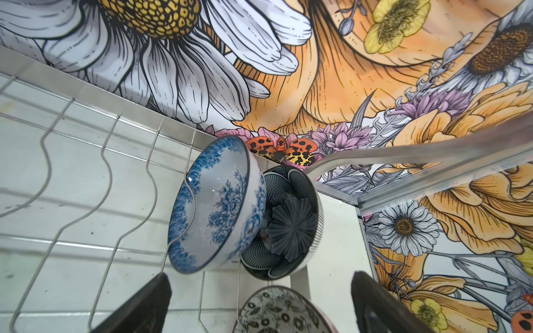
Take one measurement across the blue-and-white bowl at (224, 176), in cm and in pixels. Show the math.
Physical span ≈ 10.1 cm
Opposite edges: (206, 269), (238, 137)
Span in pixels = √((238 − 206)² + (269 − 137)²) = 136 px
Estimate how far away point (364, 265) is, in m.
0.39
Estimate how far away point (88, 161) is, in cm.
19.8
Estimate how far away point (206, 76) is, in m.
0.24
